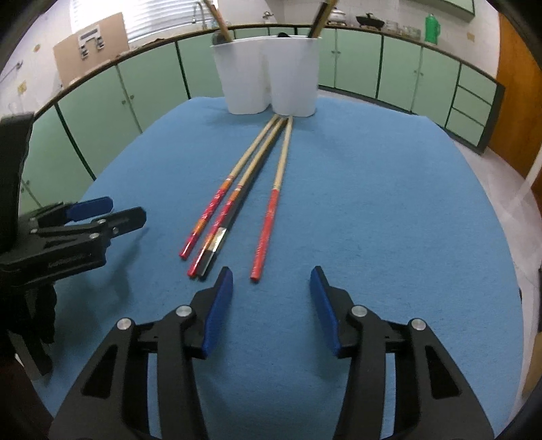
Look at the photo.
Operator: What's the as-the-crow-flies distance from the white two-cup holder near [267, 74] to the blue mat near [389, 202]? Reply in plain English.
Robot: Straight-line distance, the white two-cup holder near [267, 74] to the blue mat near [389, 202]: 23.4 cm.
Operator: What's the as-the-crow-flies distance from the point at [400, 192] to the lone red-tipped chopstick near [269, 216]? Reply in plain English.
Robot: Straight-line distance, the point at [400, 192] to the lone red-tipped chopstick near [269, 216]: 12.9 cm.
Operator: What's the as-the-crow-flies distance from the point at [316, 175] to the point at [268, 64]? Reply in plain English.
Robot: Straight-line distance, the point at [316, 175] to the point at [268, 64]: 17.7 cm.
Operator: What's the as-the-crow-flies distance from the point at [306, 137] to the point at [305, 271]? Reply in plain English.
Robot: Straight-line distance, the point at [306, 137] to the point at [305, 271]: 17.2 cm.
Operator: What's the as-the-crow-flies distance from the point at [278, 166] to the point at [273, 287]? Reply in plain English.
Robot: Straight-line distance, the point at [278, 166] to the point at [273, 287]: 12.0 cm.
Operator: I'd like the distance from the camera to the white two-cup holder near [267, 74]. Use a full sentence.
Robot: From the lens, the white two-cup holder near [267, 74] is about 24.1 cm away.
